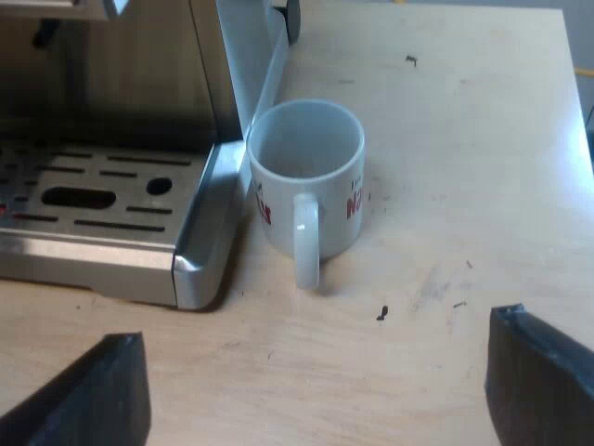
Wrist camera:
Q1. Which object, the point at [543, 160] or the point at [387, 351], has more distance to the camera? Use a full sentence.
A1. Of the two, the point at [543, 160] and the point at [387, 351], the farther is the point at [543, 160].

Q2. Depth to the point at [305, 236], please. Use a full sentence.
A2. The camera is separated from the point at [305, 236] by 0.362 metres.

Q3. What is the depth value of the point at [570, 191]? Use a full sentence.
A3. The z-distance from the camera to the point at [570, 191] is 0.469 metres.

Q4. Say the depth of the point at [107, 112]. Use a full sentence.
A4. Along the camera's viewing axis, the point at [107, 112] is 0.449 metres out.

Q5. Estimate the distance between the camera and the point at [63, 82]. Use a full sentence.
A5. The point at [63, 82] is at a depth of 0.429 metres.

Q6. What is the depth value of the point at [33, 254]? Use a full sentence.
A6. The range from the camera to the point at [33, 254] is 0.398 metres.

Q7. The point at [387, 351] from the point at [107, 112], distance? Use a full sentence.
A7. In the real scene, the point at [387, 351] and the point at [107, 112] are separated by 0.282 metres, point to point.

